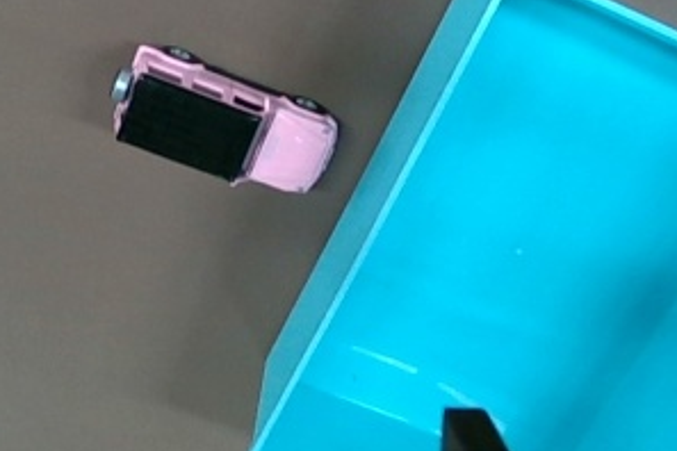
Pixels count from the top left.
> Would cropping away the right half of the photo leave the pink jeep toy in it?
yes
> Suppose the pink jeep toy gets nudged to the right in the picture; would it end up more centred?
yes
